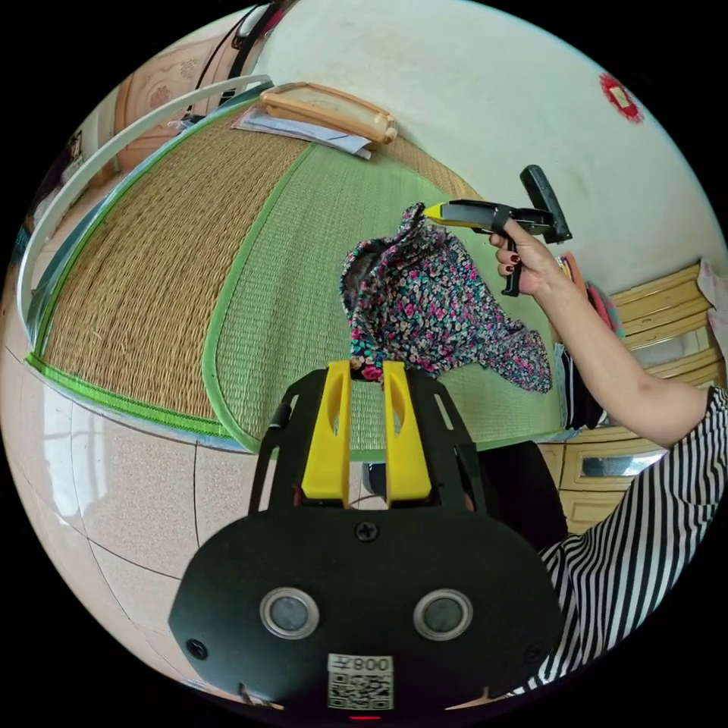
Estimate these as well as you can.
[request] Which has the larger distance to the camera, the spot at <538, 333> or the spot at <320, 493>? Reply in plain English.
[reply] the spot at <538, 333>
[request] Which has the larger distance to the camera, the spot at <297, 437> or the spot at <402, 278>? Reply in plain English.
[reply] the spot at <402, 278>
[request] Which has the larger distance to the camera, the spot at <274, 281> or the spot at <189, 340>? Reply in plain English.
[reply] the spot at <274, 281>
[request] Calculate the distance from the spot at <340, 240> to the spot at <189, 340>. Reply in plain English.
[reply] Close to 237 mm.
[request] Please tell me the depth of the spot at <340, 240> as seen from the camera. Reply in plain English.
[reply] Somewhere near 277 mm.
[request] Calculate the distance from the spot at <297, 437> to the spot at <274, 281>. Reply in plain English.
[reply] About 203 mm, straight-line.
